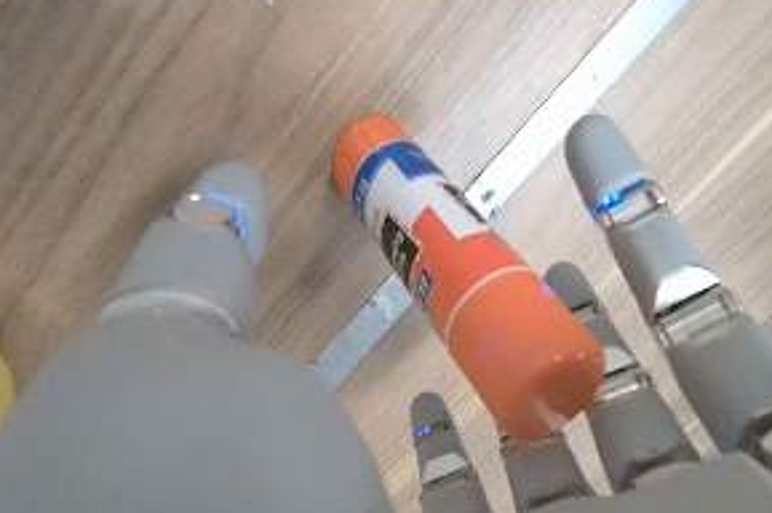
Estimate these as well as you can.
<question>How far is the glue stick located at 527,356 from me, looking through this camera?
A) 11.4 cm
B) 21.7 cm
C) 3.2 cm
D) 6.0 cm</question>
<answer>A</answer>
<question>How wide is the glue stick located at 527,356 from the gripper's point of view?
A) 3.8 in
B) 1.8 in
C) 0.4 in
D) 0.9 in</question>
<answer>D</answer>
